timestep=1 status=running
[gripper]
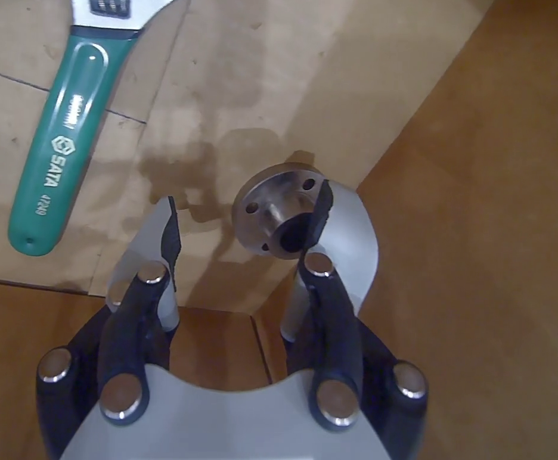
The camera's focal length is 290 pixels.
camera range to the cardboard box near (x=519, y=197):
10.3 cm
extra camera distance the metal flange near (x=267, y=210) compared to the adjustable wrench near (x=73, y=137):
4.7 cm
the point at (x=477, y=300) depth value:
10.8 cm
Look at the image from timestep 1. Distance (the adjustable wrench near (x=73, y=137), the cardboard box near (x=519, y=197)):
16.0 cm
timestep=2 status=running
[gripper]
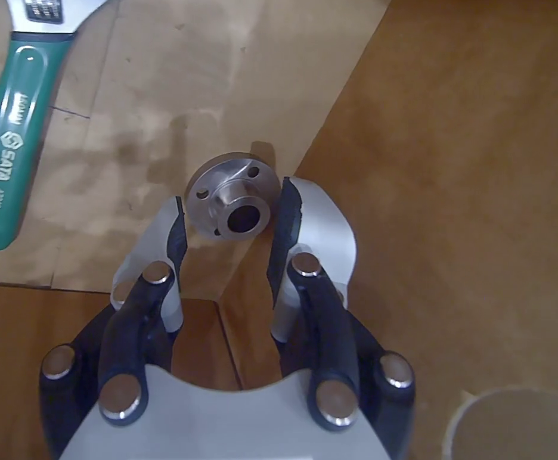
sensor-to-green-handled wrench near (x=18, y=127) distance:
9.6 cm
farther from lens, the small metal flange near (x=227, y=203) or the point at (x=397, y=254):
the small metal flange near (x=227, y=203)
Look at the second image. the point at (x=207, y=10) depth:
10.2 cm
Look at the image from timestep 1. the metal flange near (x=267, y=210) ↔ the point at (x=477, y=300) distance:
8.8 cm
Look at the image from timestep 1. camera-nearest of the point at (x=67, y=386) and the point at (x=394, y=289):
the point at (x=67, y=386)
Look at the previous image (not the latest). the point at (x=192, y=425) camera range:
5.6 cm
